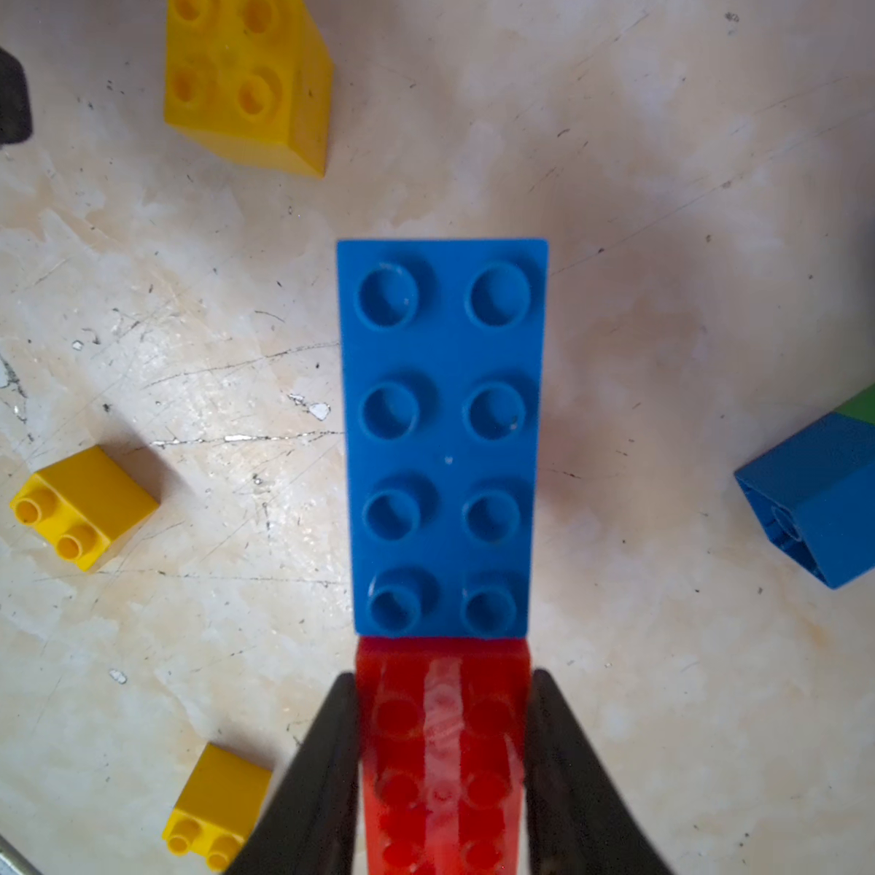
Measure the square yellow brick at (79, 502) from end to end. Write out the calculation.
Real span ≈ 3.1 cm
Edge pixels: (43, 469), (117, 538)
Apparent span = sqrt((117 - 43)^2 + (538 - 469)^2) = 101 px
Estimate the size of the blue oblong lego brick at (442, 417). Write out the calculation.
Real span ≈ 6.2 cm
Edge pixels: (442, 240), (442, 636)
Apparent span = 636 - 240 = 396 px
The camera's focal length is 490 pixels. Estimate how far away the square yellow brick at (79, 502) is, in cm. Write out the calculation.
Depth = focal length * real span / apparent span = 490 * 3.1 / 101 = 15.0 cm
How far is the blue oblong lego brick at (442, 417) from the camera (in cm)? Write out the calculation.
Depth = focal length * real span / apparent span = 490 * 6.2 / 396 = 7.7 cm
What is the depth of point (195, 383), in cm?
17.7
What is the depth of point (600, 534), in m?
0.186
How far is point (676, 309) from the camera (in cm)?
16.7
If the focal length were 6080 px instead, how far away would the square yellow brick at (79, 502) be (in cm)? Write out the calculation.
Depth = focal length * real span / apparent span = 6080 * 3.1 / 101 = 186.6 cm
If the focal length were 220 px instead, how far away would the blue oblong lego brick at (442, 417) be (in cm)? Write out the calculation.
Depth = focal length * real span / apparent span = 220 * 6.2 / 396 = 3.4 cm
